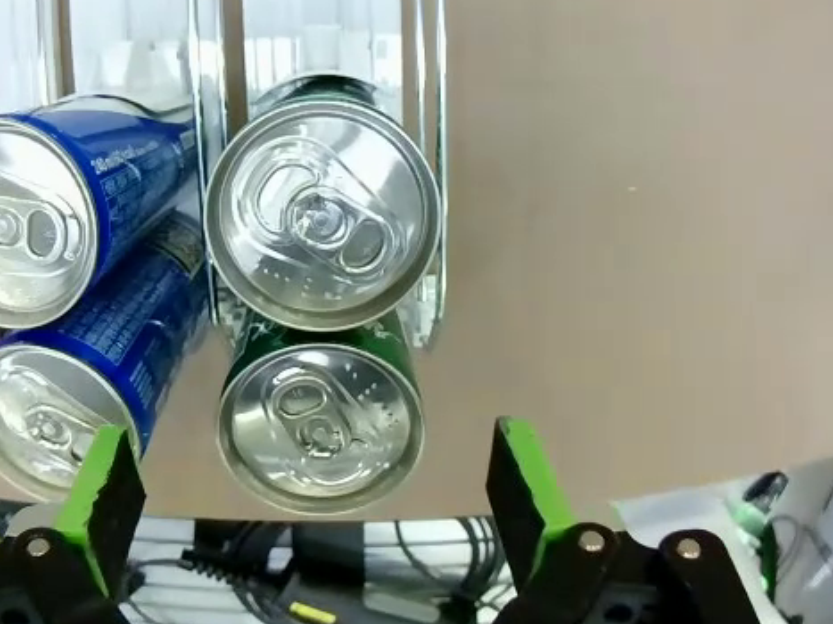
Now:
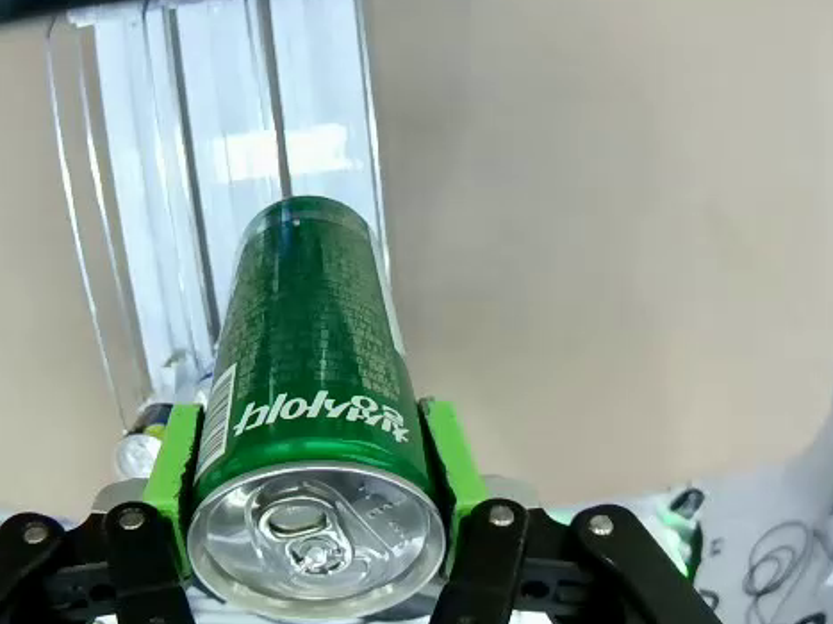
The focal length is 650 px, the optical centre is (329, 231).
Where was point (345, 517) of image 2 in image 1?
moved
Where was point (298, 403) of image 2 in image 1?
moved
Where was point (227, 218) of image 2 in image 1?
out of view
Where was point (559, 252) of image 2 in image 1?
[710, 32]
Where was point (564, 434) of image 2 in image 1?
[685, 371]
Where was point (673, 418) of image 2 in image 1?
[831, 353]
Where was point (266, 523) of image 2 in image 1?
moved
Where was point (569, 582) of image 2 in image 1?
on the gripper
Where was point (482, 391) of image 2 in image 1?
[566, 282]
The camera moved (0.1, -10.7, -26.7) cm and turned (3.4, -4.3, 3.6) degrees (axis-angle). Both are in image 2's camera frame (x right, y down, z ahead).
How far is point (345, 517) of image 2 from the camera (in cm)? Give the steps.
In image 1: it moved, so can't triangulate
Estimated depth ≈ 10.4 cm
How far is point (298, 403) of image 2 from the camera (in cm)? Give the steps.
In image 1: it moved, so can't triangulate
Estimated depth ≈ 11.5 cm
